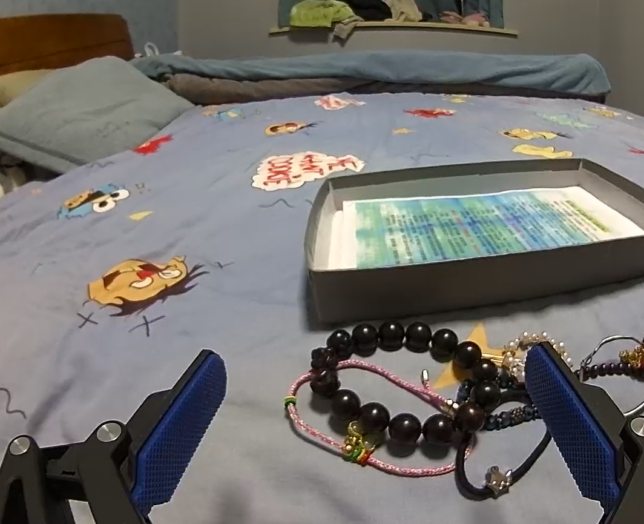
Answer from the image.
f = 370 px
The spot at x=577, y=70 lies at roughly 38.9 in from the camera.
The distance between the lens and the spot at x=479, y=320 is 8.0 in.
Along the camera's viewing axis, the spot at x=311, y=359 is 7.4 in out.
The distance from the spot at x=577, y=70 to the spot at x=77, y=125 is 61.4 in.
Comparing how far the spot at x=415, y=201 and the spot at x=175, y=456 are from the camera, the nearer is the spot at x=175, y=456.
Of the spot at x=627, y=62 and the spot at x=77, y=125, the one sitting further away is the spot at x=627, y=62.
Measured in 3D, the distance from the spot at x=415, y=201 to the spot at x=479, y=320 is 7.5 in.
